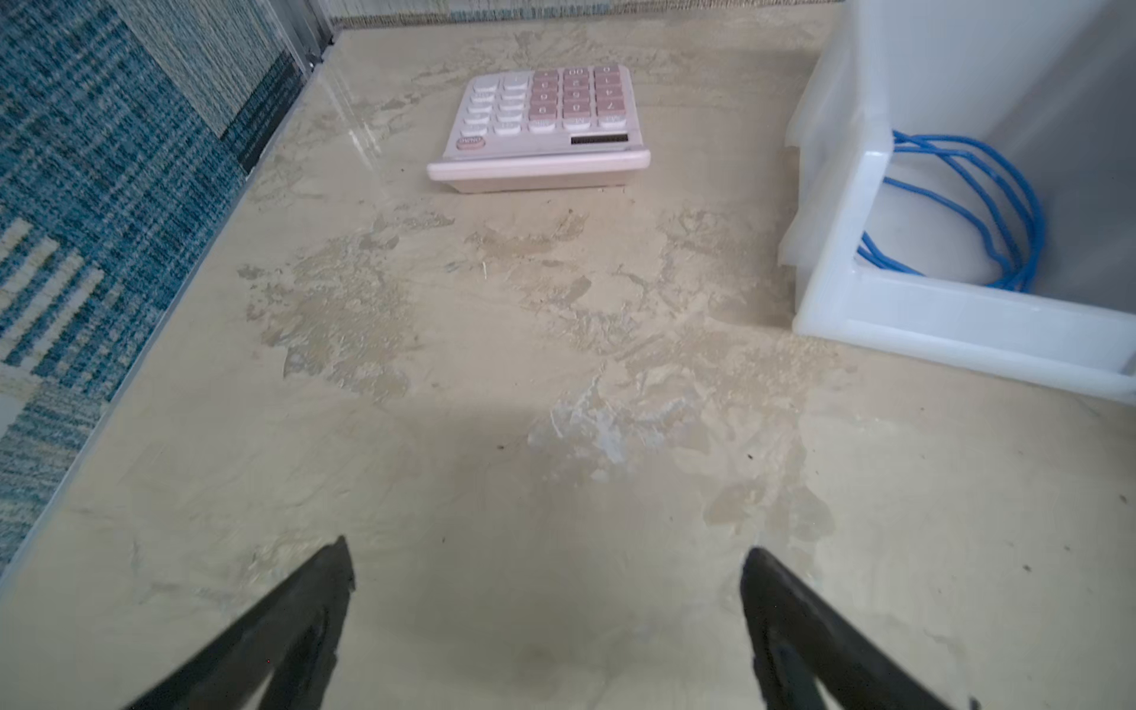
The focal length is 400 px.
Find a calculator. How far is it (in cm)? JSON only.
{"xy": [546, 126], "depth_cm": 24.3}
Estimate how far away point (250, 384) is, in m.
0.209
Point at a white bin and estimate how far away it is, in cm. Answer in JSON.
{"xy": [1015, 75], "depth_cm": 20.7}
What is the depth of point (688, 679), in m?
0.138
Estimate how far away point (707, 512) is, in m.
0.162
